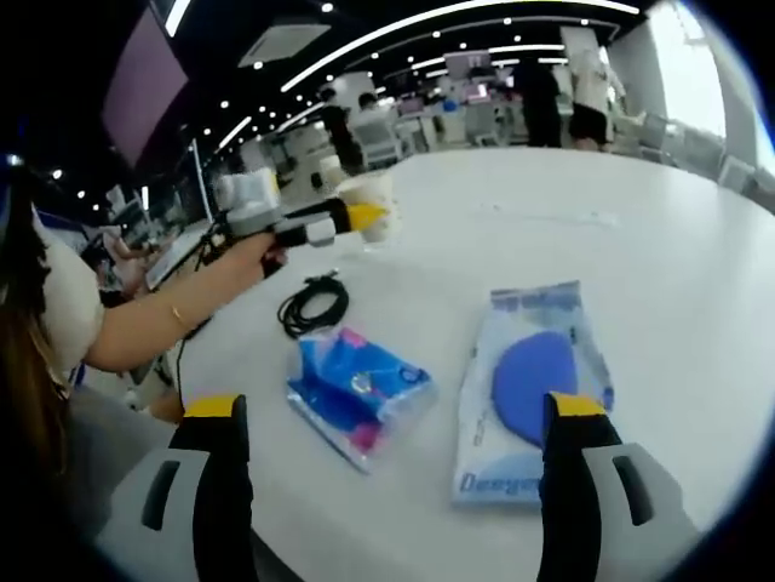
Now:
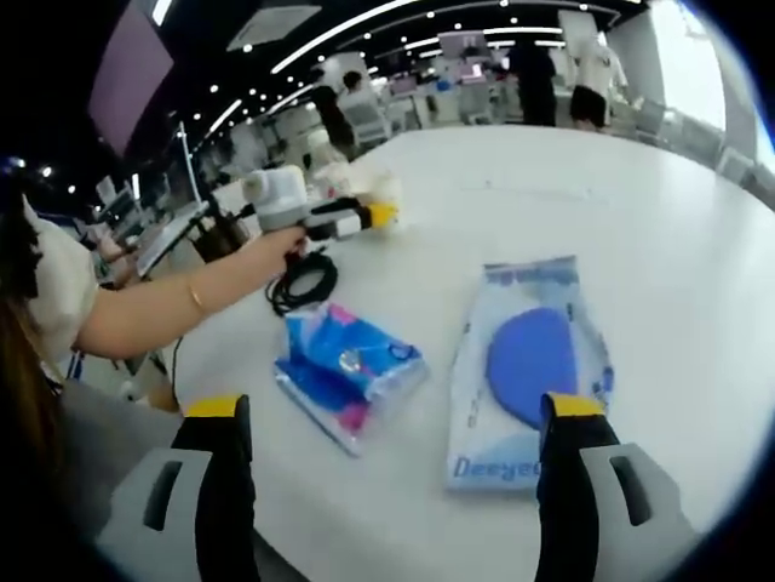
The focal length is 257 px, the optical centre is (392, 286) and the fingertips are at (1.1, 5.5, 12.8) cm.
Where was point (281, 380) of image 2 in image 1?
[293, 399]
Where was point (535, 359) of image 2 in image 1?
[539, 381]
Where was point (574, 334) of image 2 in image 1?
[576, 356]
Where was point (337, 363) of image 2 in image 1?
[349, 384]
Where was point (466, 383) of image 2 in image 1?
[473, 405]
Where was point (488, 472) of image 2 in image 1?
[493, 487]
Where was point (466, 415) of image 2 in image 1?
[473, 434]
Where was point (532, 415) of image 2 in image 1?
[534, 433]
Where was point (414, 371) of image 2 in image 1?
[424, 394]
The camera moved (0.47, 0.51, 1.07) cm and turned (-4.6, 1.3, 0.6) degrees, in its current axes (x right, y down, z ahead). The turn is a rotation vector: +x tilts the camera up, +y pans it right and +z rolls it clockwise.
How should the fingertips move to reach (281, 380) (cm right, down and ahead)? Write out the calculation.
Match in image 1: (293, 399)
Lens distortion: large, but it mostly cancels out here
Without the rotation = (293, 399) rotated by (4.6, -1.3, -0.6) degrees = (291, 377)
Shift in x = 291 − 281 = 10 px
Pixels from centre = 291 − 392 = -101 px
Depth = (focal length × move right − pixels from centre × move ahead) / shift = (257 × 0.47 − (-101) × 1.07) / 10 = (120.79 − (-108.07)) / 10 = 228.86 / 10 = 22.9 cm
Right of the camera ≈ -11.1 cm
Down from the camera ≈ 9.4 cm
From the fingertips = (right, down, depth) − fingertips = (-11.1, 9.4, 22.9) − (1.1, 5.5, 12.8) = (-12.2, 3.9, 10.1) cm
Between the fingers? no
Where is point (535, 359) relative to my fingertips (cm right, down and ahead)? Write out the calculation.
Match in image 1: (539, 381)
Lens distortion: too large to triangulate
Depth ≈ 16.7 cm
Right of the camera ≈ 10.8 cm
Down from the camera ≈ 5.5 cm
From the fingertips = (right, down, depth) − fingertips = (10.8, 5.5, 16.7) − (1.1, 5.5, 12.8) = (9.7, 0.0, 3.9) cm
Between the fingers? no
